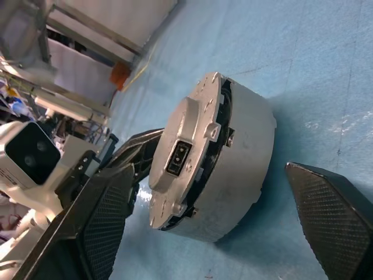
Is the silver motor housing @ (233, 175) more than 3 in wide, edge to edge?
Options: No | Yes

No

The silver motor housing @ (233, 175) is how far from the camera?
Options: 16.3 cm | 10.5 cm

10.5 cm

